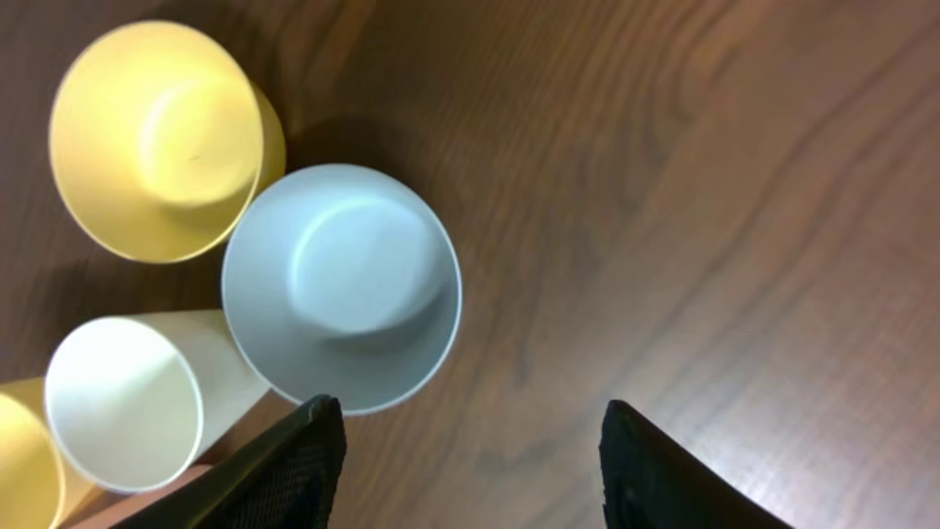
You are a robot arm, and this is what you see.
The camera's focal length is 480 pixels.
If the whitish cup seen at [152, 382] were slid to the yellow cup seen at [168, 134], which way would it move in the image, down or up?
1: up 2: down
1

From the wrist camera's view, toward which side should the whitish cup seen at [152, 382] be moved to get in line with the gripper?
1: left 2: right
2

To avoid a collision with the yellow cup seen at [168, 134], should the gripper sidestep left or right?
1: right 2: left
1

